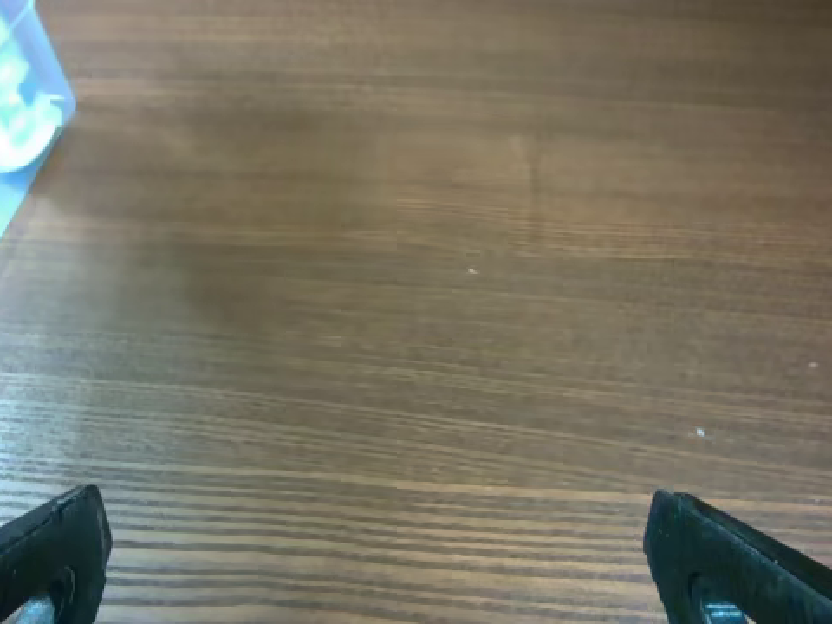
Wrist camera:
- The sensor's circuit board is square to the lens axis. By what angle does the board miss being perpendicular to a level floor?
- 53 degrees.
